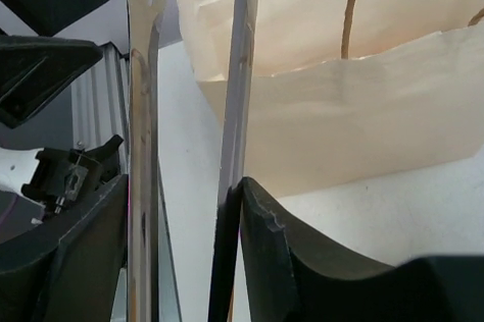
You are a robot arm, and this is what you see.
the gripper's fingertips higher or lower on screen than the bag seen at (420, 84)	Lower
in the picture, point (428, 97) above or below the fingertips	Above
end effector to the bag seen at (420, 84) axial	123 mm
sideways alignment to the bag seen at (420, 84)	Right by 157 mm
